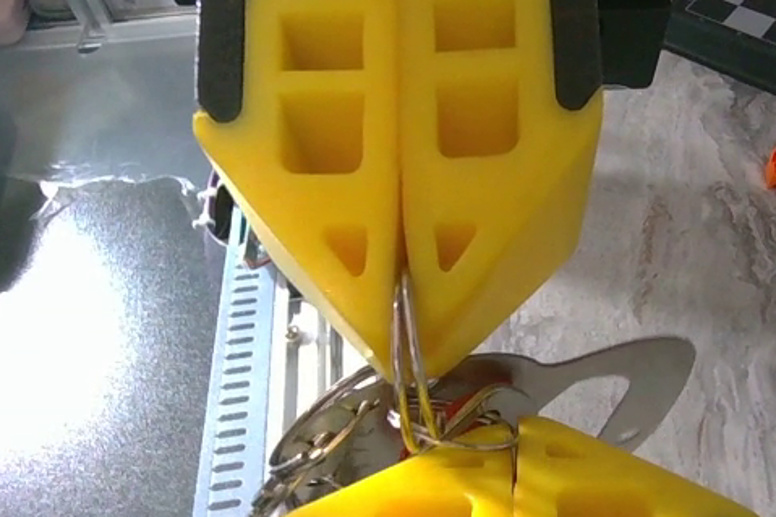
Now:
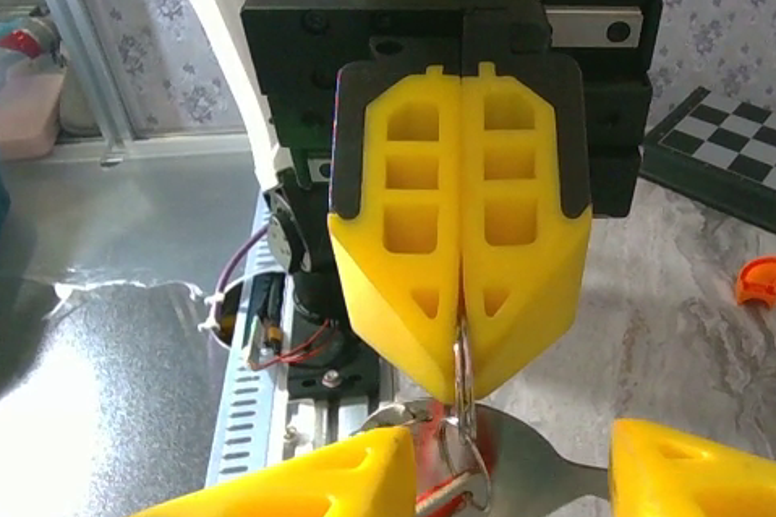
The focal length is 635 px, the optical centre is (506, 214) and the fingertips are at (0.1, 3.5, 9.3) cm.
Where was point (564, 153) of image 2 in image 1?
[560, 4]
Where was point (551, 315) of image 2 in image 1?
[540, 256]
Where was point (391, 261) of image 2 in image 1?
[293, 187]
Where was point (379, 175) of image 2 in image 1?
[271, 50]
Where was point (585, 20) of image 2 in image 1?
out of view
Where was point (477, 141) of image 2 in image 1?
out of view
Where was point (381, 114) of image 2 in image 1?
out of view
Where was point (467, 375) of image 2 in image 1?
[413, 355]
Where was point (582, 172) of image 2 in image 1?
[588, 34]
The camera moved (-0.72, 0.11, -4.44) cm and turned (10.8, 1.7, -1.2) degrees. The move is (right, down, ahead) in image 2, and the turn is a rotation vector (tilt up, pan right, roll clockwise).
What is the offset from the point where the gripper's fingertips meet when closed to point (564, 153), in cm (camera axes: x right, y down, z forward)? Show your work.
Same point in image 1: (560, 4)
Lens distortion: small
Corrected for the turn = (560, 4) rotated by (-10.8, -1.7, 1.2) degrees = (542, 132)
Shift in x = 542 - 564 = -22 px
Pixels from centre = 542 - 506 = 36 px
Depth = (focal length × move right - pixels from centre × move ahead) / shift = (635 × (-0.72) - 36 × (-4.44)) / (-22) = (-457.2 - (-159.84)) / (-22) = -297.36 / (-22) = 13.5 cm
Right of the camera = (x - centre x) × depth / focal length = (564 - 506) × 13.5 / 635 = 1.2 cm
Down from the camera = (y - centre y) × depth / focal length = (153 - 214) × 13.5 / 635 = -1.3 cm
From the fingertips = (right, down, depth) - fingertips = (1.2, -1.3, 13.5) - (0.1, 3.5, 9.3) = (1.1, -4.8, 4.2) cm
Between the fingers? no
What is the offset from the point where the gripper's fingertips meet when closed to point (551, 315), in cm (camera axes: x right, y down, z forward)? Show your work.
Same point in image 1: (540, 256)
Lens distortion: small
Corrected for the turn = (540, 256) rotated by (-10.8, -1.7, 1.2) degrees = (520, 380)
Shift in y = 380 - 315 = 65 px
Pixels from centre = 380 - 214 = 166 px
Depth = (focal length × move down - pixels from centre × move ahead) / shift = (635 × 0.11 - 166 × (-4.44)) / 65 = (69.85 - (-737.04)) / 65 = 806.89 / 65 = 12.4 cm
Right of the camera = (x - centre x) × depth / focal length = (551 - 506) × 12.4 / 635 = 0.9 cm
Down from the camera = (y - centre y) × depth / focal length = (315 - 214) × 12.4 / 635 = 2.0 cm
From the fingertips = (right, down, depth) - fingertips = (0.9, 2.0, 12.4) - (0.1, 3.5, 9.3) = (0.8, -1.5, 3.1) cm
Between the fingers? no
